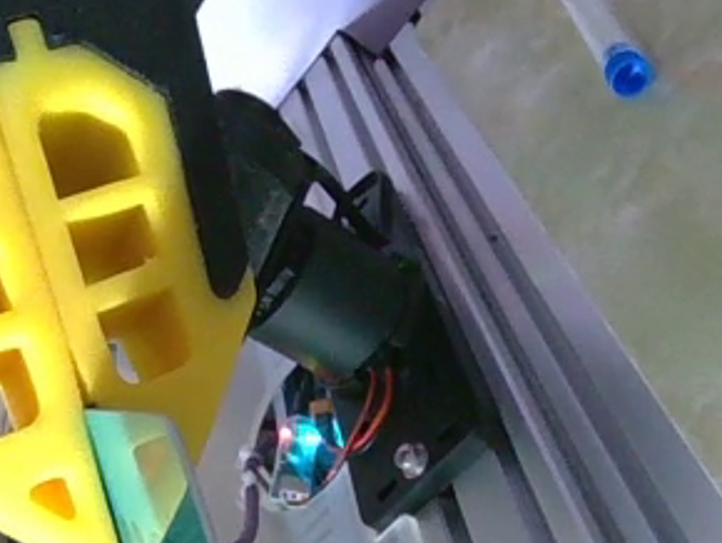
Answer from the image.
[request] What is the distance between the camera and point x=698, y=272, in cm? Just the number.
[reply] 32.2
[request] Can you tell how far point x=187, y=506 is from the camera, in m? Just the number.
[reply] 0.107
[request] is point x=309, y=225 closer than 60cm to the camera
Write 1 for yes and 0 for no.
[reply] 1
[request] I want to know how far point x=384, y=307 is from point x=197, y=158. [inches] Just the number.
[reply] 11.8
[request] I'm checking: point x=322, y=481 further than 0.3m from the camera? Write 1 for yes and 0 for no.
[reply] 1
